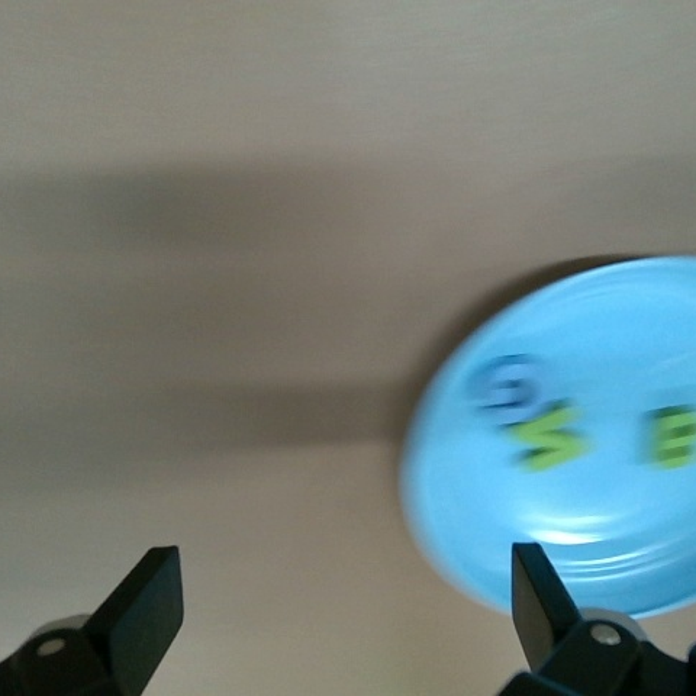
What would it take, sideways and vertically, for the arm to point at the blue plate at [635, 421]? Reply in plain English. Adjust 0.134 metres right and 0.013 metres up.
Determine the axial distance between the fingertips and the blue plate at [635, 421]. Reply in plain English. Something like 0.108 metres.
